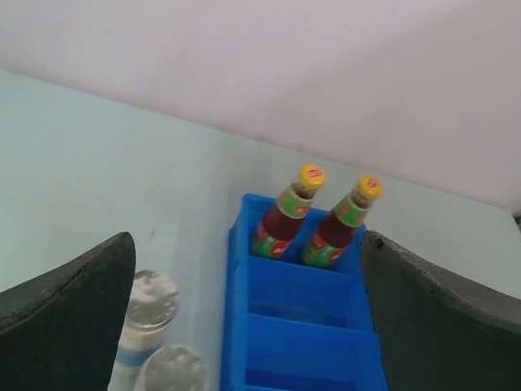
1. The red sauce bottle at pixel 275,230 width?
I'd estimate 4.2 cm.
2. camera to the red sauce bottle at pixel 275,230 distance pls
Its depth is about 52.9 cm.
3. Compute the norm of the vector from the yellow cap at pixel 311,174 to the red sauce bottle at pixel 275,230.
Around 9.7 cm, point to point.
